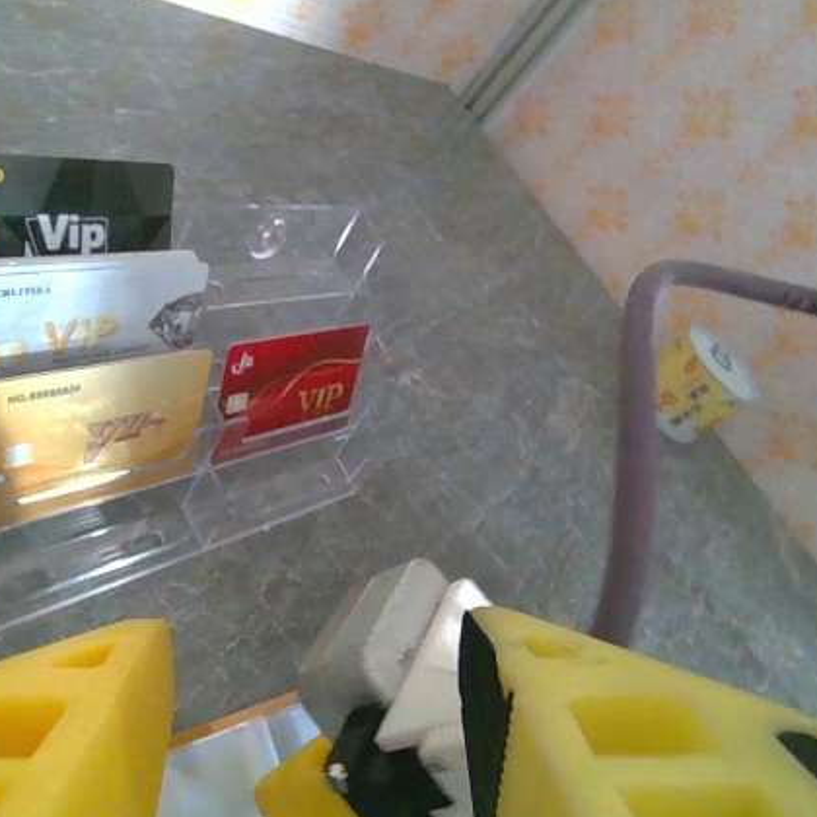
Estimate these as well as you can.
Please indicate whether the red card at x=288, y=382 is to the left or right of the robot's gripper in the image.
left

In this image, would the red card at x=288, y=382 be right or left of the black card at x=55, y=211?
right

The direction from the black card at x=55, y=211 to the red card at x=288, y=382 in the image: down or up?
down

